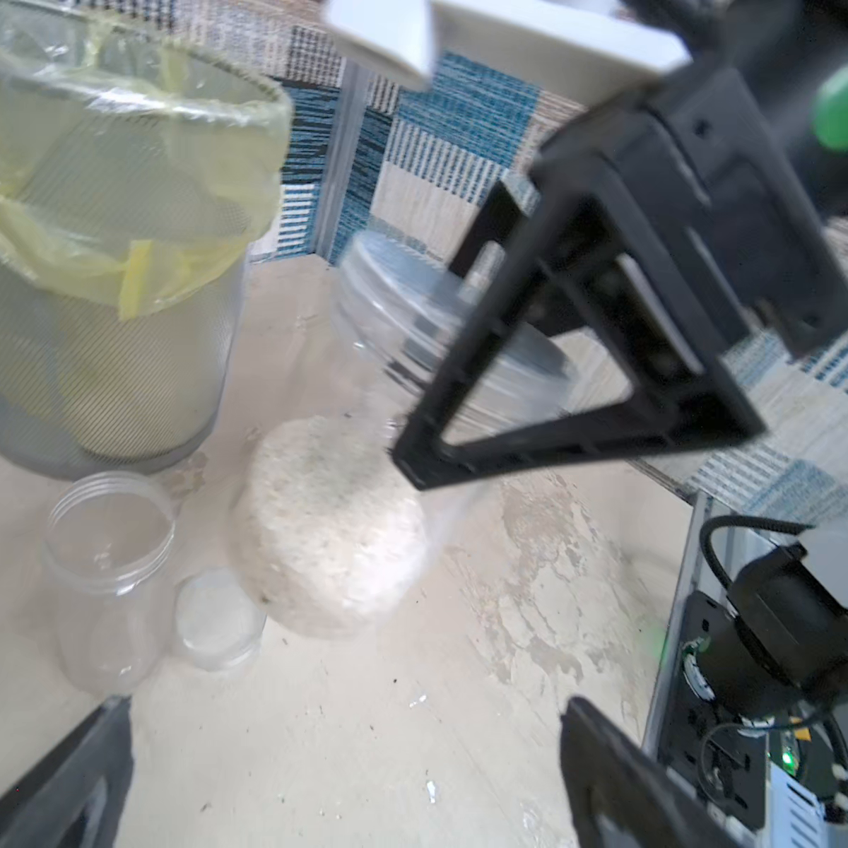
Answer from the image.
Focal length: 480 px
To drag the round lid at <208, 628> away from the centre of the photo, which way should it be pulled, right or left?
Left.

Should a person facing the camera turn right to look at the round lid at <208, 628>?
Yes.

